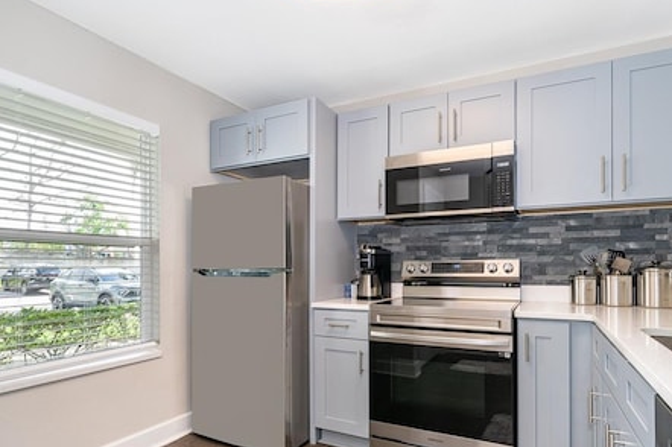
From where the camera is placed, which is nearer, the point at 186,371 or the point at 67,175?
the point at 67,175

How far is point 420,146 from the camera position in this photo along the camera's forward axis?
9.10 ft

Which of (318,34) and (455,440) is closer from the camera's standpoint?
(455,440)

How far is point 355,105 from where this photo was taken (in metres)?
3.41

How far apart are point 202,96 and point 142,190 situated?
905 mm

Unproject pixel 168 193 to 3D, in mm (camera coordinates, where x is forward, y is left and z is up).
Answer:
(2895, 1141, 188)

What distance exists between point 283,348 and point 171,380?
0.90m

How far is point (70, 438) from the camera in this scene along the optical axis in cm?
218

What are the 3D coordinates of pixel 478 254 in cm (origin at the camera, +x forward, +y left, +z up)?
(277, -98, -22)

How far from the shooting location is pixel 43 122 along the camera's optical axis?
2284 millimetres

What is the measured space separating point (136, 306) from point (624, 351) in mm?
2656

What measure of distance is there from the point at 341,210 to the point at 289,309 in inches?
33.0

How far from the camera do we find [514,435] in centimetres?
198

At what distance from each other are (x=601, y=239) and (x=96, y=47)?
319cm

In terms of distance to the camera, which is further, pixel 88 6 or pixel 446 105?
pixel 446 105

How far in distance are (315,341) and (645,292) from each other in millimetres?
1931

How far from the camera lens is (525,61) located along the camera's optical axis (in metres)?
2.72

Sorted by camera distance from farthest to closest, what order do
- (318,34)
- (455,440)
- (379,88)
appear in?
(379,88) → (318,34) → (455,440)

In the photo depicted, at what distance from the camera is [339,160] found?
305cm

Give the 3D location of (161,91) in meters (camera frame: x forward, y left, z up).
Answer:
(2.92, 1.16, 0.87)

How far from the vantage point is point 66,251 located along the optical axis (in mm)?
2342

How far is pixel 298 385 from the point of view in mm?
2581

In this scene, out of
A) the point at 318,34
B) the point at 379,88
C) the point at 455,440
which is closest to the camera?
the point at 455,440
